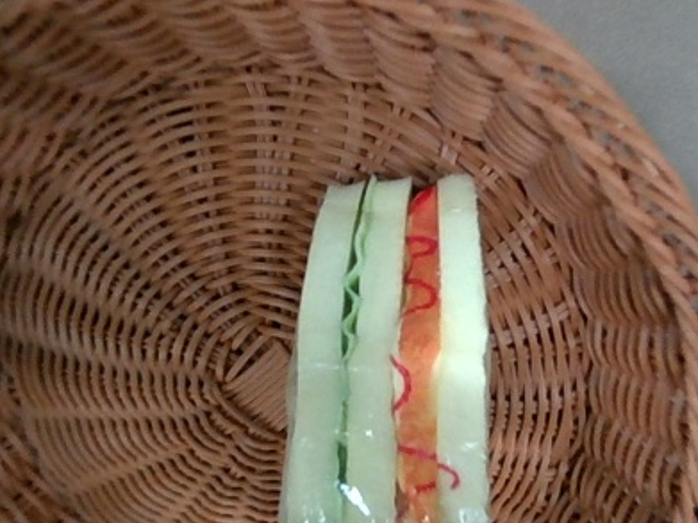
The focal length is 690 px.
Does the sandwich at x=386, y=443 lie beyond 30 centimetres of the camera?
nope

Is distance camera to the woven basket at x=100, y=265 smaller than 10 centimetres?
nope

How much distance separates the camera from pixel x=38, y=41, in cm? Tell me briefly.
Estimated at 20.4 centimetres.

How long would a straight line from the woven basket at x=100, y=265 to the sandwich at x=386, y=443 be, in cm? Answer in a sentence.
The distance is about 12.9 centimetres.

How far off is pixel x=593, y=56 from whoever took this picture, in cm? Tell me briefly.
Depth: 21.4 centimetres.

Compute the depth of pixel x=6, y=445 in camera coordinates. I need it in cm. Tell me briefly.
Close to 27.9 centimetres.

